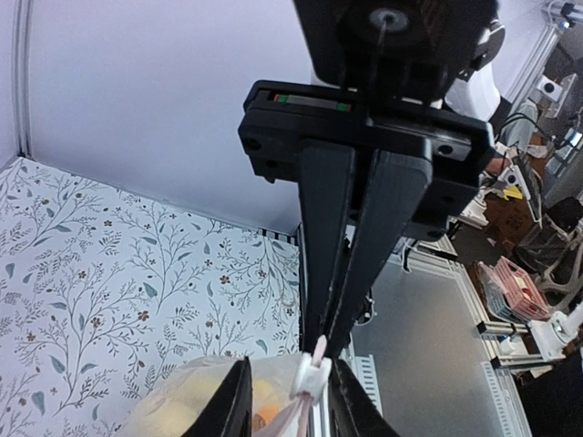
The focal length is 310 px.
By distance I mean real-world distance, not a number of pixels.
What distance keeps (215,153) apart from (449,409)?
0.702m

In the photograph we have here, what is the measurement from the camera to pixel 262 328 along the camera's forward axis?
1.602ft

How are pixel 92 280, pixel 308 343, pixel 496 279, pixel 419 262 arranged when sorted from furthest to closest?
pixel 496 279 > pixel 419 262 > pixel 92 280 > pixel 308 343

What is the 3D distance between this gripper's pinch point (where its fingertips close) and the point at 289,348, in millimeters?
418

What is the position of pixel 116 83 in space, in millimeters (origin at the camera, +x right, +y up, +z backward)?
(-341, 259, -510)

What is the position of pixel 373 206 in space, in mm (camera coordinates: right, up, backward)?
(26, 3, -94)

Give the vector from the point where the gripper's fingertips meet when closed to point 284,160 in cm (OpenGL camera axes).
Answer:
(-0.2, 7.3, -2.6)

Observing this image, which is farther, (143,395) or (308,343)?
(143,395)

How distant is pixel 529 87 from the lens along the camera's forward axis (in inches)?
19.37

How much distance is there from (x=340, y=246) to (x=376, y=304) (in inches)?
23.04

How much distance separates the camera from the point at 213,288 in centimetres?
51.3

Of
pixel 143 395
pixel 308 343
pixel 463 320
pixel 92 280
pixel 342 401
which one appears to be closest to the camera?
pixel 342 401

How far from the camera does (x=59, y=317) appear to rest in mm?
352

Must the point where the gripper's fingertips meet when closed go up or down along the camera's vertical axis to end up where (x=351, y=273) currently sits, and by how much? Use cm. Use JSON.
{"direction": "up", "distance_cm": 3.4}

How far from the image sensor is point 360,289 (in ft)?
0.305

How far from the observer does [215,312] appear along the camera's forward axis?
0.477 meters

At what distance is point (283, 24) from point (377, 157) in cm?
48.7

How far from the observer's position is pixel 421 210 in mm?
133

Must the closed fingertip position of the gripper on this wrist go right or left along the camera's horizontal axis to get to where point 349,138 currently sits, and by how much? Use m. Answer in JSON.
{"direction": "right", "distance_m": 0.020}

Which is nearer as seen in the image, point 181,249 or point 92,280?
point 92,280

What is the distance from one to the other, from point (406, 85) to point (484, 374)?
776mm

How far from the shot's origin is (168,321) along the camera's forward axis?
1.412ft

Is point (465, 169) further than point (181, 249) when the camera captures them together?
No

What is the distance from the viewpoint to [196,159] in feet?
2.044

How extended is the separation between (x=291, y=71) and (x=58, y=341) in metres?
0.580

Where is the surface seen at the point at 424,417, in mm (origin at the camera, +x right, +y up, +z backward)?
(245, -366, -440)
